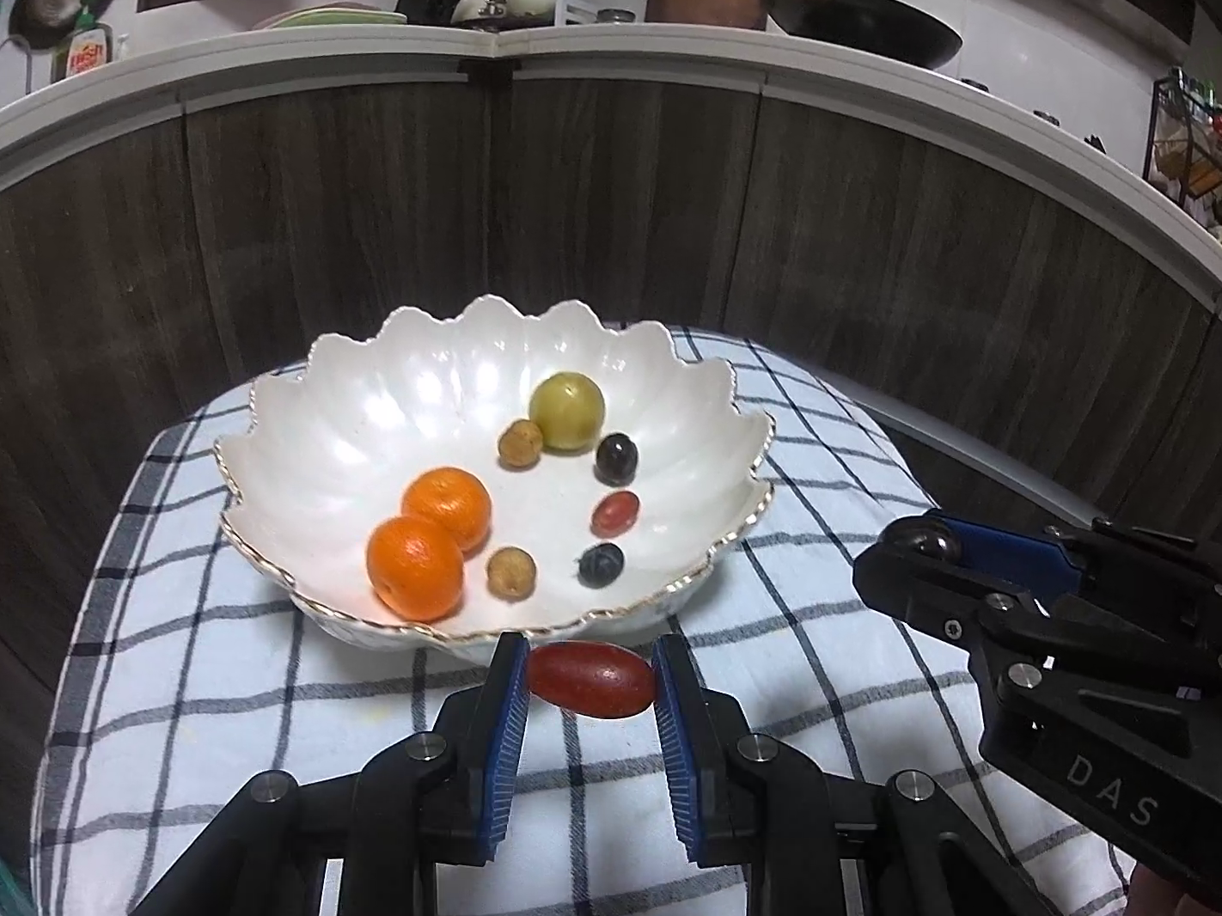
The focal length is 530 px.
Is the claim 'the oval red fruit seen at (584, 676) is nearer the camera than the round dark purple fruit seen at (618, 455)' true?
yes
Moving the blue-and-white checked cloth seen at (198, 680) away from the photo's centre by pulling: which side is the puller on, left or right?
left
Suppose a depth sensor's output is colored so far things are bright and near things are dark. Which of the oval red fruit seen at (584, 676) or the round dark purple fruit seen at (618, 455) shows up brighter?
the round dark purple fruit
